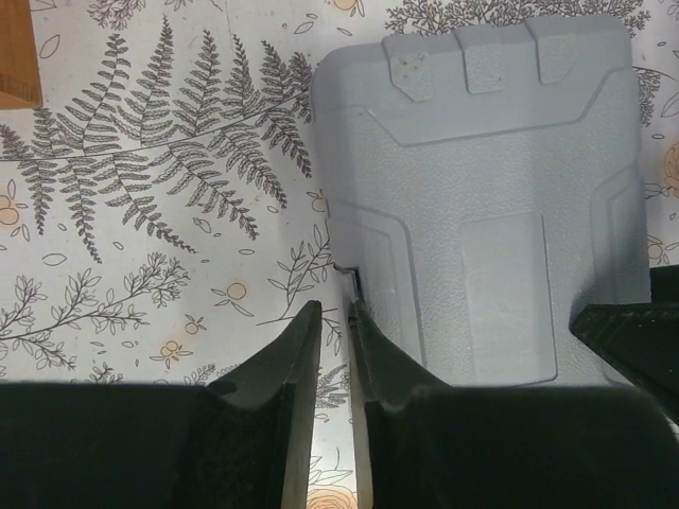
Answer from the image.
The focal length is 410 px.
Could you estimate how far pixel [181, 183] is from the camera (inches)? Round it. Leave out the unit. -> 7
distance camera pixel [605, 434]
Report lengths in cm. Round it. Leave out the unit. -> 3
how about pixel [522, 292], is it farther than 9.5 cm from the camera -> yes
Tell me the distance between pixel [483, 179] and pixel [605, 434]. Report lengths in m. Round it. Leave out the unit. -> 0.12
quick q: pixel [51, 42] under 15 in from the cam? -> yes
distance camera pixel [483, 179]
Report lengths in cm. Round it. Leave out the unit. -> 14
